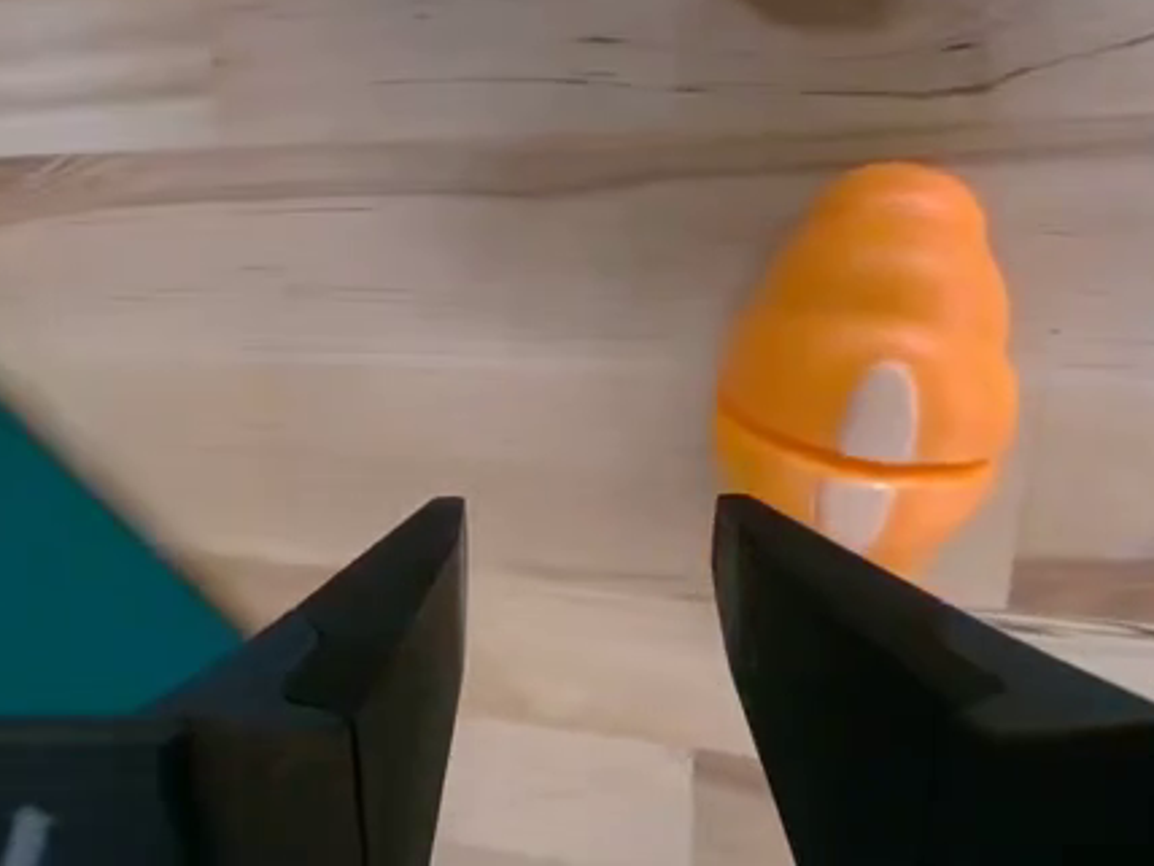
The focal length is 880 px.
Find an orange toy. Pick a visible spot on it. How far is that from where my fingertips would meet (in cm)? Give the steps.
Where the fingertips would meet: at (605, 534), depth ≈ 10.9 cm
Orange toy: at (864, 424), depth ≈ 11.9 cm
Ahead = object depth - fingertip depth = 11.9 - 10.9 = 1.0 cm
Right of the fingertips ≈ 3.6 cm
Down from the fingertips ≈ -1.3 cm
Total distance = √(ahead² + right² + down²) = √(1.0² + 3.6² + (-1.3)²) = 4.0 cm
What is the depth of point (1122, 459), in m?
0.143
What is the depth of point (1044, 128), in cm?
12.9
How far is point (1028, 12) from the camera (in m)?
0.124
